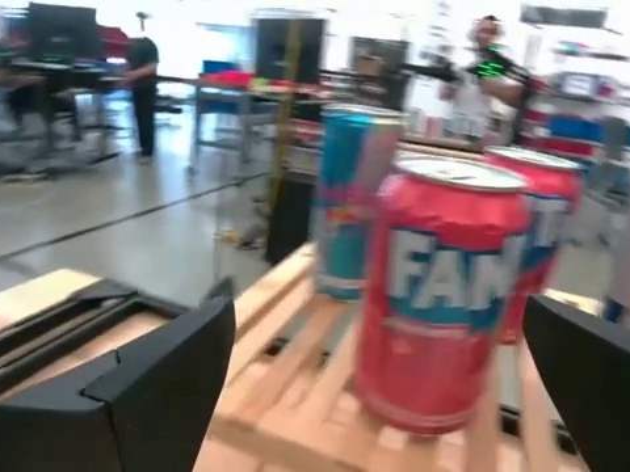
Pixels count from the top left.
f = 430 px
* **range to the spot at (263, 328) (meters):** 0.273
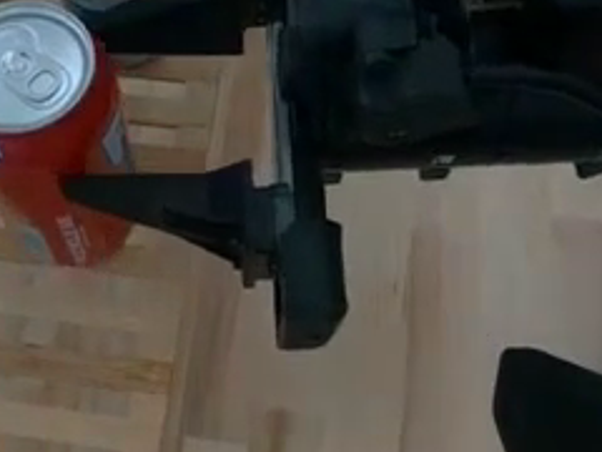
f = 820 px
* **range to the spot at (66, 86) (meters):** 0.270
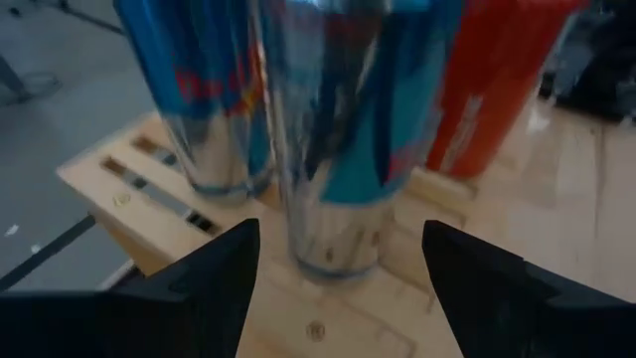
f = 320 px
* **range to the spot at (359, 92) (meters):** 0.082
